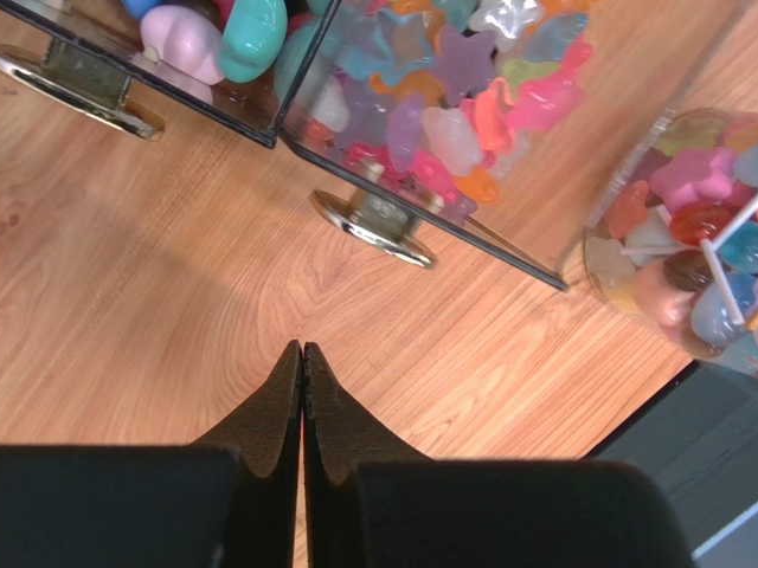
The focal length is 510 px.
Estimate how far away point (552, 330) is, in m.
0.219
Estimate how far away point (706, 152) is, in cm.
16.6
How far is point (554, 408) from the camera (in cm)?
23.9
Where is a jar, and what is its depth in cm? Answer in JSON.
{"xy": [692, 239], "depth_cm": 16.1}
